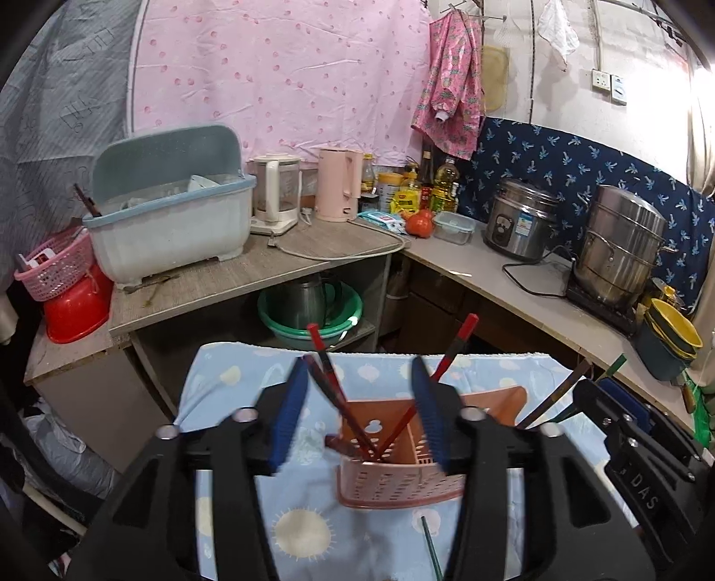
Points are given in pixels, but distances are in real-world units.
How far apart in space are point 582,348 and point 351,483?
1.940ft

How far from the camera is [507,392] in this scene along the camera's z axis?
0.238 m

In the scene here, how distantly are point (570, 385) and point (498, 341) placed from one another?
26.44 inches

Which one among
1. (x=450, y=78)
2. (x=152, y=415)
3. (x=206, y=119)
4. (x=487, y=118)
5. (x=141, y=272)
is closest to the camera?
(x=141, y=272)

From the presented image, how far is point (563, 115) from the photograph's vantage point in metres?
0.764

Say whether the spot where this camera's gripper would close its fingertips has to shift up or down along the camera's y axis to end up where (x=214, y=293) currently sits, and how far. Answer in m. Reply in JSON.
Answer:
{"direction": "up", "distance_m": 0.028}

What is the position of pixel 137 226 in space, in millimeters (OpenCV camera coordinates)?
(-428, -124, 397)

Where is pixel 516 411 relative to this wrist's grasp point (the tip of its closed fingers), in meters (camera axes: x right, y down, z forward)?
(0.168, 0.094, 0.106)

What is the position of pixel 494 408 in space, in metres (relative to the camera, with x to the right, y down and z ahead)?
(0.145, 0.127, 0.249)

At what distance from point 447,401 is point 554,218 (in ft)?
3.238

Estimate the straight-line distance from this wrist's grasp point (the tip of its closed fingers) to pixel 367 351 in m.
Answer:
0.944

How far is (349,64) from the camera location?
76.3 cm

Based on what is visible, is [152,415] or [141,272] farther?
[152,415]

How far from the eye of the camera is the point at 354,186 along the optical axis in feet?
2.755

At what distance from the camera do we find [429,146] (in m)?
1.123

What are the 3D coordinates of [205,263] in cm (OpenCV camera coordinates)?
(-36.3, -6.5, 58.3)

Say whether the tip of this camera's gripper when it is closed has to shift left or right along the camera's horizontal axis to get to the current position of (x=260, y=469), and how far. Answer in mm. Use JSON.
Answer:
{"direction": "left", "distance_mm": 27}

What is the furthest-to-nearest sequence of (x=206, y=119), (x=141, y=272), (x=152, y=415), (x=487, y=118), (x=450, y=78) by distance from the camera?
(x=487, y=118) → (x=450, y=78) → (x=206, y=119) → (x=152, y=415) → (x=141, y=272)

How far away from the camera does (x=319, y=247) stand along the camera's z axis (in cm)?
71.3

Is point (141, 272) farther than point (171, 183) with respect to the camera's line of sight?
No

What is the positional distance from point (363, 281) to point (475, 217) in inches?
29.20

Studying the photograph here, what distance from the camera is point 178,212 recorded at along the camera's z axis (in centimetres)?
44.6

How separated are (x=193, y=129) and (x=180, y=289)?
38.5cm

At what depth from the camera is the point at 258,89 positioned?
0.621 meters

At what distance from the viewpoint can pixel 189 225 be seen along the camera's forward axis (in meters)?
0.480

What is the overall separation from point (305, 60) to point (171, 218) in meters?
0.677

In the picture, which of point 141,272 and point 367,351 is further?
point 367,351
